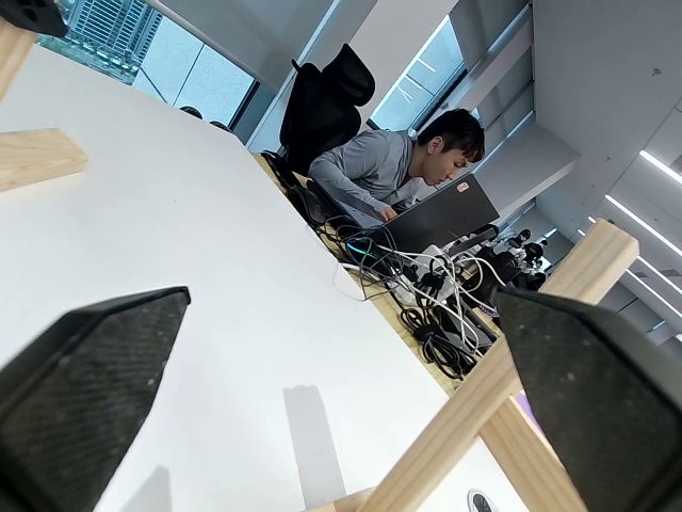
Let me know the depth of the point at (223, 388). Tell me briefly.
In camera coordinates, the point at (223, 388) has a depth of 239 mm.
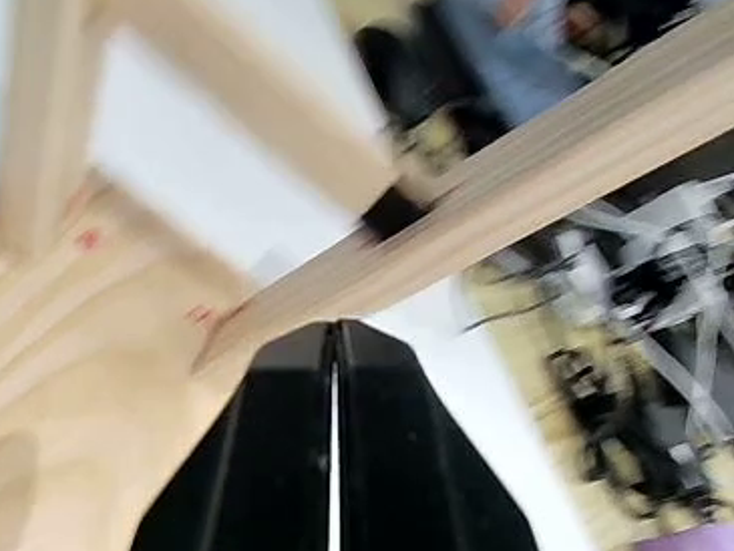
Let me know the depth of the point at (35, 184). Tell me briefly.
In camera coordinates, the point at (35, 184) has a depth of 208 mm.
